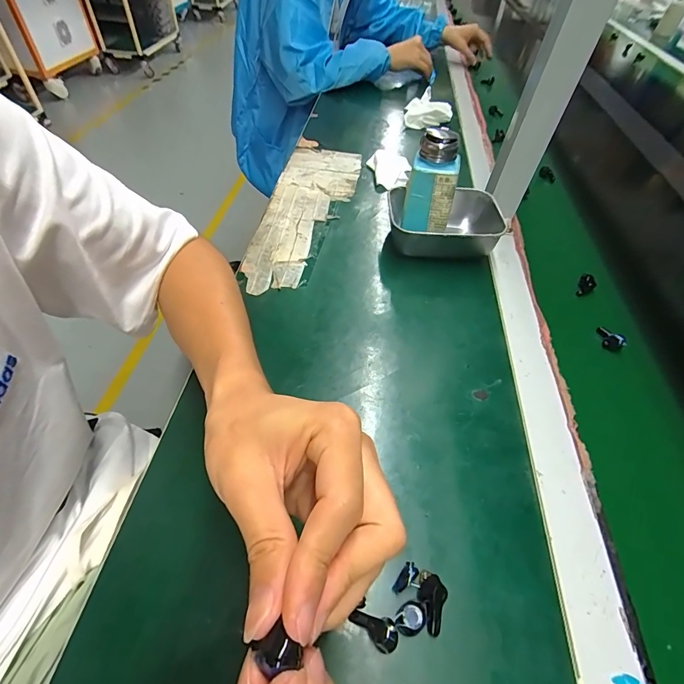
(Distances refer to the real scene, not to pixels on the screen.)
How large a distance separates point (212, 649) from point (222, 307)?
0.221 m

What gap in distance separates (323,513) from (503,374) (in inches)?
10.75

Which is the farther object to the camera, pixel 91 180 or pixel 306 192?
pixel 306 192

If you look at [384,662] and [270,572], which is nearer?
[270,572]

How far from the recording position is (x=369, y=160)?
60.8cm

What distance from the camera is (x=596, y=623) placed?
0.768 feet

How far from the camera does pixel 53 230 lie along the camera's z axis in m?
0.245

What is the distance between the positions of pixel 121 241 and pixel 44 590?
0.309 m

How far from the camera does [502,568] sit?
0.251 metres

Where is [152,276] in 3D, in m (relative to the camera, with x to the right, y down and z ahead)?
(-0.167, -0.058, 0.328)

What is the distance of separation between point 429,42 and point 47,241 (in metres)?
1.147

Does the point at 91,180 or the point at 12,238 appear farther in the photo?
the point at 91,180

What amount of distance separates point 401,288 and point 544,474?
0.238 meters

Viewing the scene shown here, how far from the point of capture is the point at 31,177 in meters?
0.230

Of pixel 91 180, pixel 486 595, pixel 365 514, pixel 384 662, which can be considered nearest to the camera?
pixel 365 514

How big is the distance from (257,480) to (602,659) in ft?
0.791

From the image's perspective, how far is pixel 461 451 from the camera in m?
0.303

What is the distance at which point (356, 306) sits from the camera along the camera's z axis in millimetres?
406

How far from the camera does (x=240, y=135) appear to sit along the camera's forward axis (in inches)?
40.97

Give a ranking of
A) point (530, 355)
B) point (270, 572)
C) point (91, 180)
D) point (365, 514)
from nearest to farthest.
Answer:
point (270, 572) < point (365, 514) < point (91, 180) < point (530, 355)

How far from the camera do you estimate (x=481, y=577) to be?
0.248m

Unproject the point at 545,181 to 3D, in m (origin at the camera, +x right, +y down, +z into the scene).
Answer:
(0.344, -0.271, 0.629)

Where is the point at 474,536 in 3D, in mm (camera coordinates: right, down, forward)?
(94, 138, 263)
